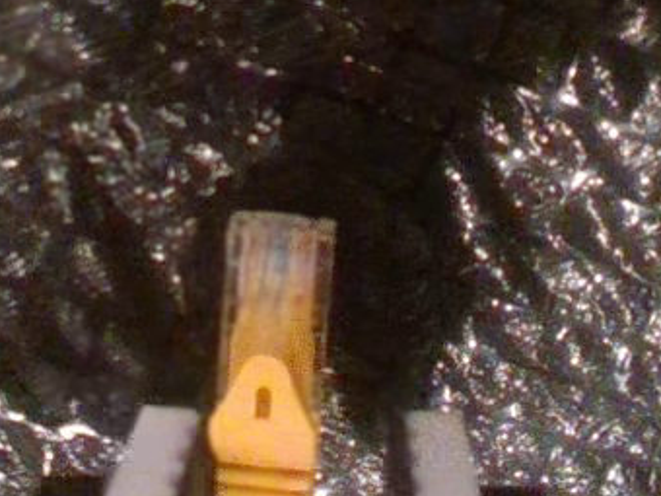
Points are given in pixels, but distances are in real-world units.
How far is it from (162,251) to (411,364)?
0.115ft

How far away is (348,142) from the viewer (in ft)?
0.437

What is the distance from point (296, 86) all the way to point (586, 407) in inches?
2.37

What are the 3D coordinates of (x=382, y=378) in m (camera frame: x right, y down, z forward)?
(0.006, 0.016, 0.150)

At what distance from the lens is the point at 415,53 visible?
0.422 feet

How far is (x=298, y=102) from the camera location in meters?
0.130

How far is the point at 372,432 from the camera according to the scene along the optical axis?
155mm

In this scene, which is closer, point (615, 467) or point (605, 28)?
point (605, 28)

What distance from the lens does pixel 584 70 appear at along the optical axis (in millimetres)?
132

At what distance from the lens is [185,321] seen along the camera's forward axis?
142 mm

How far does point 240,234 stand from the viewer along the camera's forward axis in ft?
0.432

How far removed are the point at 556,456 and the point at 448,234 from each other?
0.039 m

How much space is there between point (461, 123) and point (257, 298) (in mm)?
30

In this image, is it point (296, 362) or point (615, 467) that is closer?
point (296, 362)

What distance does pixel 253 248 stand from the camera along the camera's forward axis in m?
0.130

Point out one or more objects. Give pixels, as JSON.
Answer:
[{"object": "clear plug", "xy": [277, 292]}, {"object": "cable", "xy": [265, 491]}]

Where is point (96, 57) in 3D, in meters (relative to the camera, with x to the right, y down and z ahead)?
(-0.025, -0.020, 0.124)
